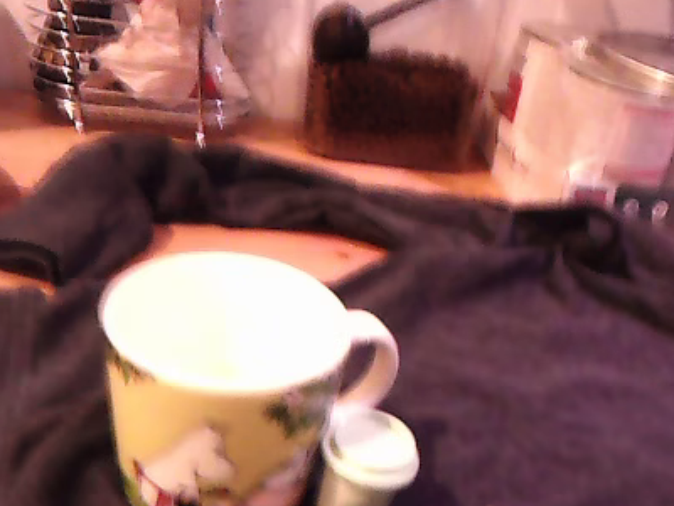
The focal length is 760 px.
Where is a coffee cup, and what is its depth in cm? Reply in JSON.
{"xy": [230, 346], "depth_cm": 30.4}
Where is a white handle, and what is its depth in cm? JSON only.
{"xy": [371, 385], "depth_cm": 32.5}
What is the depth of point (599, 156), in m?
0.560
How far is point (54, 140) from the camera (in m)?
0.551
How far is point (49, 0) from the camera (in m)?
0.546
